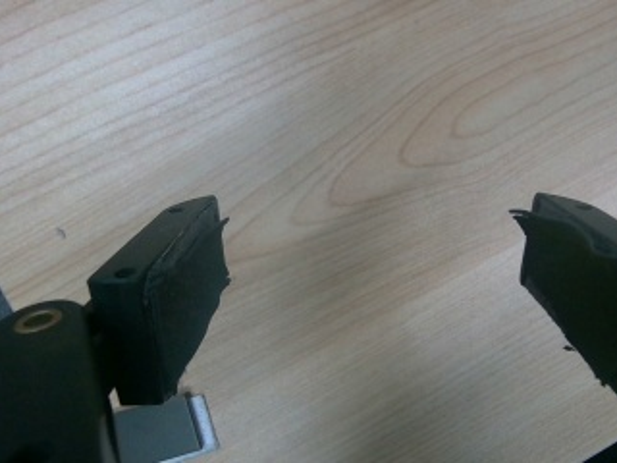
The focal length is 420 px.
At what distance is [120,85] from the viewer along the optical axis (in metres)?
0.16

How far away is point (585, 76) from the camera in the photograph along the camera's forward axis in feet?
0.49

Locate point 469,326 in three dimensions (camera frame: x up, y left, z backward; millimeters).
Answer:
(-35, -60, -151)

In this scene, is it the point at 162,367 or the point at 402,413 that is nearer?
the point at 162,367

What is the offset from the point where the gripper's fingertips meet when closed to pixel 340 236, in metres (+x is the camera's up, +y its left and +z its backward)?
(-0.006, 0.002, -0.046)

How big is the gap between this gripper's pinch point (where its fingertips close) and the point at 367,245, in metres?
0.05

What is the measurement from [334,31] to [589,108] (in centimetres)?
10.1

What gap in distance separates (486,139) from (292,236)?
0.267 feet

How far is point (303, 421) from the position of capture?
152 millimetres

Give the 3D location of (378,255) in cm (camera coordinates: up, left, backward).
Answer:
(-0.9, -2.6, -15.3)

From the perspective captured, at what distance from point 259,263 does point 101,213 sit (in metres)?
0.06

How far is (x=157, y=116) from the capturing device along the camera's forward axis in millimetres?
157

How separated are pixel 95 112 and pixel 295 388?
123 millimetres

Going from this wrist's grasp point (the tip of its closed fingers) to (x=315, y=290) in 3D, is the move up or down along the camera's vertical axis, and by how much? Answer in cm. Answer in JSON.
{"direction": "down", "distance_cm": 2.6}

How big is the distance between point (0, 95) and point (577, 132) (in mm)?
213

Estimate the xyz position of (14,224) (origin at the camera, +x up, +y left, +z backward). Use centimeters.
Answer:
(0.2, 10.4, -15.8)

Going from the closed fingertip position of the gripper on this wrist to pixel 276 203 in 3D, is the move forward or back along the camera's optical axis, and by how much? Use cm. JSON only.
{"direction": "forward", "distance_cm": 4.8}

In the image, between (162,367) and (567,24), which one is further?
(567,24)

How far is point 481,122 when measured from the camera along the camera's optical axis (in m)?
0.15

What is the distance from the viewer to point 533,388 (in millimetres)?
149

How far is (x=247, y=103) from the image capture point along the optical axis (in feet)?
0.51

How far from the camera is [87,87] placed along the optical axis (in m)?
0.16

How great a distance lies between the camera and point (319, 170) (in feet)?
0.51

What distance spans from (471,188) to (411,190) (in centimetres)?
2.3

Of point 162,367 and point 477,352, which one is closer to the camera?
point 162,367
